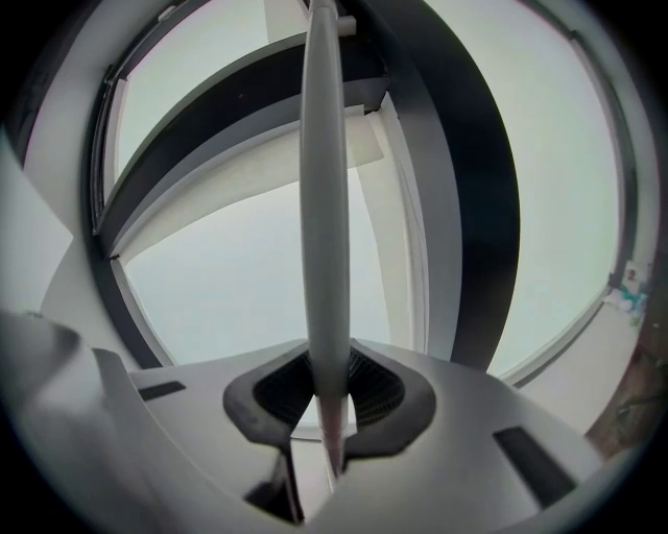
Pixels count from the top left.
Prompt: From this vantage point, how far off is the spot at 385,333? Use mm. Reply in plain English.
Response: From the lens, the spot at 385,333 is about 247mm away.

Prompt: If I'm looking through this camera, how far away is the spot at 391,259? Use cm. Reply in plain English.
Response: Looking through the camera, the spot at 391,259 is about 20.8cm away.

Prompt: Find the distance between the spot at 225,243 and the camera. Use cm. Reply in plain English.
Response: Along the camera's viewing axis, the spot at 225,243 is 21.9cm out.

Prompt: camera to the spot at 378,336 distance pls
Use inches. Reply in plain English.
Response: The range from the camera to the spot at 378,336 is 9.9in.

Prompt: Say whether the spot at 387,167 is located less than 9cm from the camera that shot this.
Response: nope

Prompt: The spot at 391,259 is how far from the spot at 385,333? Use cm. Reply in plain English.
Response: distance from the spot at 385,333 to the spot at 391,259 is roughly 13.1cm

